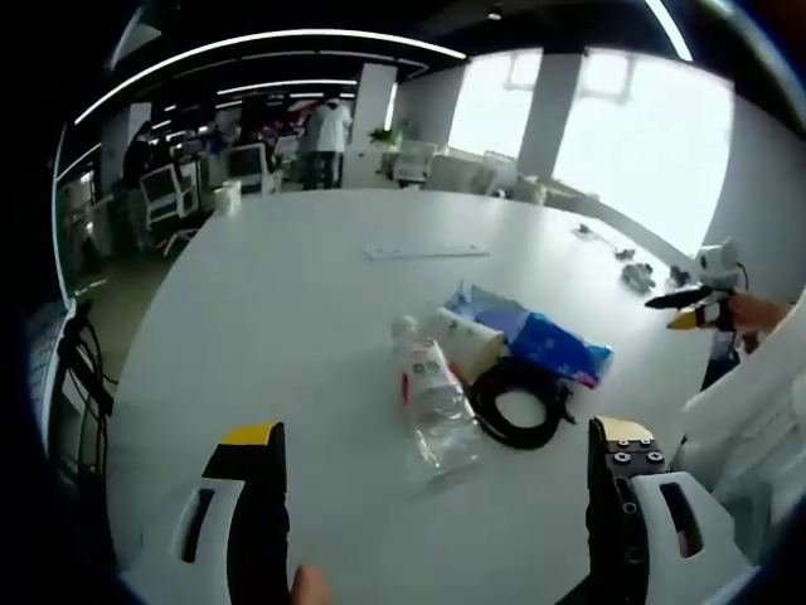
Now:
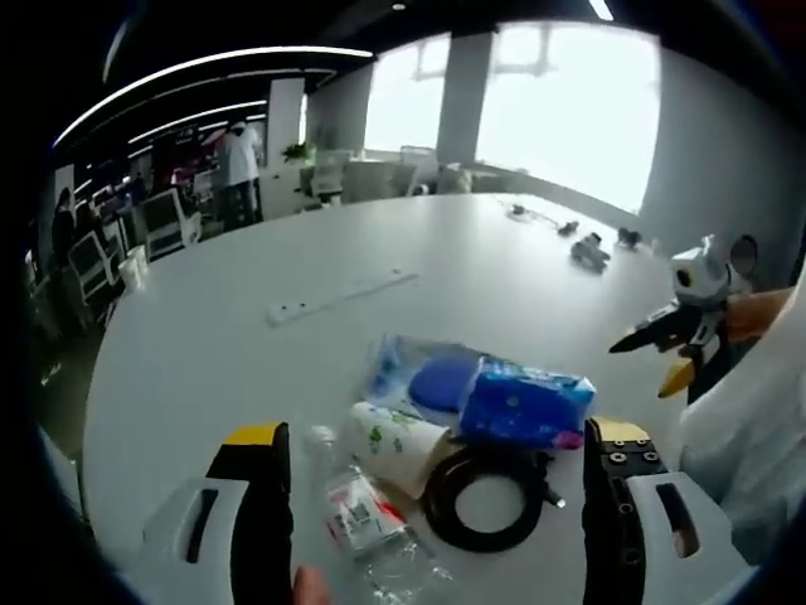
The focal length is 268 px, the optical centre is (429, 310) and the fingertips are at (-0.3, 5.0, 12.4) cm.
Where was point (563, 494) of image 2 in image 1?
[576, 417]
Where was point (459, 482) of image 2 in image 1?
[499, 387]
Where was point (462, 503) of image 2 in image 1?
[501, 401]
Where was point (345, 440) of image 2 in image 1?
[428, 326]
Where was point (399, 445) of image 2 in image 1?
[471, 332]
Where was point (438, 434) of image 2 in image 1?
[498, 333]
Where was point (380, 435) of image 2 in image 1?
[457, 325]
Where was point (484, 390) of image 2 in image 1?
[531, 329]
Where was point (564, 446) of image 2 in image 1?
[582, 382]
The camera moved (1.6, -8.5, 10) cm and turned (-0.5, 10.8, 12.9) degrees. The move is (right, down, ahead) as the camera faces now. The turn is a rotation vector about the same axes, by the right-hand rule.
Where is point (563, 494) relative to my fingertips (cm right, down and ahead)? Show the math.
Same point in image 1: (576, 417)
Lens distortion: too large to triangulate
Depth by eye ≈ 19.7 cm
Right of the camera ≈ 13.5 cm
Down from the camera ≈ 18.5 cm
Offset = (right, down, depth) − fingertips = (13.5, 18.5, 19.7) − (-0.3, 5.0, 12.4) = (13.8, 13.5, 7.3) cm
Is that point where the fingertips would close? no
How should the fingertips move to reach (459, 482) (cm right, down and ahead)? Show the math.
Same point in image 1: (499, 387)
Lens distortion: too large to triangulate
Depth by eye ≈ 20.8 cm
Right of the camera ≈ 2.7 cm
Down from the camera ≈ 15.6 cm
Offset = (right, down, depth) − fingertips = (2.7, 15.6, 20.8) − (-0.3, 5.0, 12.4) = (3.0, 10.6, 8.4) cm
Is that point where the fingertips would close? no
